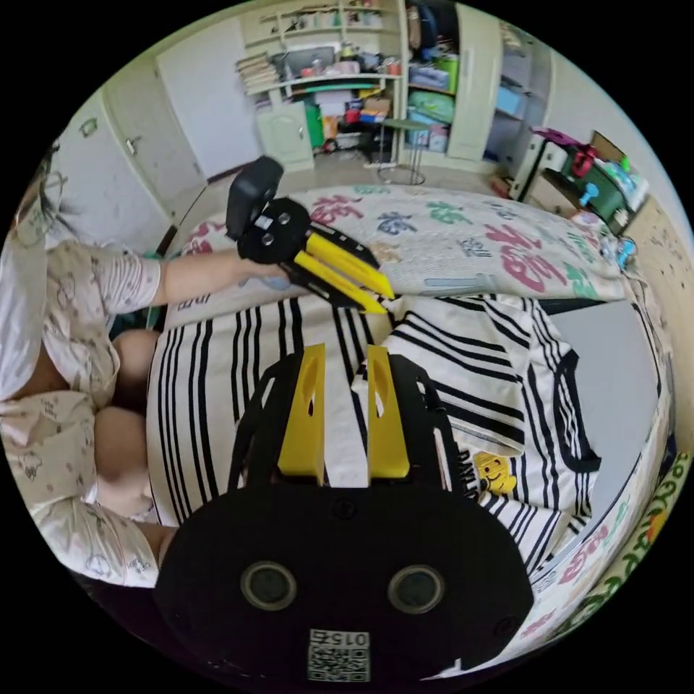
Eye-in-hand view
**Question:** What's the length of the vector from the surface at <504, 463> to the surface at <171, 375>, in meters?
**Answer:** Roughly 0.651 m

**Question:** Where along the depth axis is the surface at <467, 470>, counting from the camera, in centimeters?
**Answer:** Roughly 24.8 cm

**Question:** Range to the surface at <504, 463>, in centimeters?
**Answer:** Roughly 23.7 cm

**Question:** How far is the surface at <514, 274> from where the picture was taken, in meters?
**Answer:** Roughly 0.402 m

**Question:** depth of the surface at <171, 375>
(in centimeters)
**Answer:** Roughly 34.3 cm

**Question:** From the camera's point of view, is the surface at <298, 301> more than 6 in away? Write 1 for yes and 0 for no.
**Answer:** 1

